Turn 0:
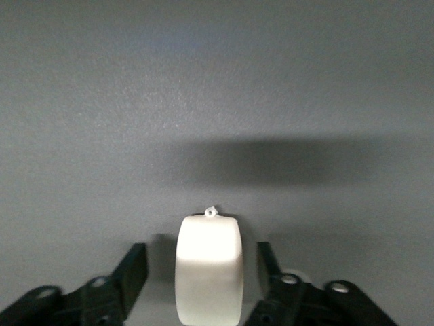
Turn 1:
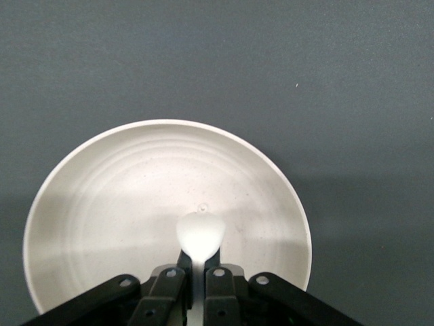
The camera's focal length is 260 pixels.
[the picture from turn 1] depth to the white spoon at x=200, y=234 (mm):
145
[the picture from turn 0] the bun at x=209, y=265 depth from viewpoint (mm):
134
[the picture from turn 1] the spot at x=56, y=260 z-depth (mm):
190
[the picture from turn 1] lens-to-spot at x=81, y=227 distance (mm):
196
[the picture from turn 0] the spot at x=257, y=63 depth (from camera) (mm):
150
